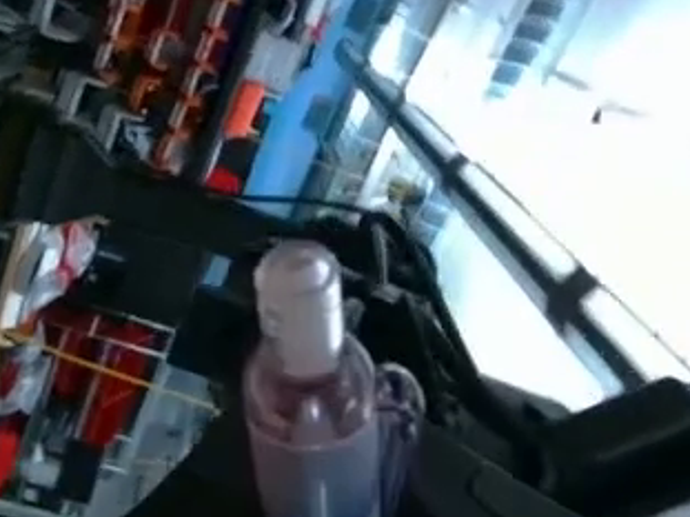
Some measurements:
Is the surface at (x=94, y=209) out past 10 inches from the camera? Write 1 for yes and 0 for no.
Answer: 1
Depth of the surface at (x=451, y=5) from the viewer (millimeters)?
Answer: approx. 3995 millimeters
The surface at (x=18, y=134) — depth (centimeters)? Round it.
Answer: approx. 47 centimeters
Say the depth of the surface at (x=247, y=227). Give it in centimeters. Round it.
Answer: approx. 50 centimeters
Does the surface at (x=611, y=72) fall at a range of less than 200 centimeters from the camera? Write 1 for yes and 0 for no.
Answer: 0
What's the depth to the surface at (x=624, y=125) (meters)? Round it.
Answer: approx. 3.56 meters
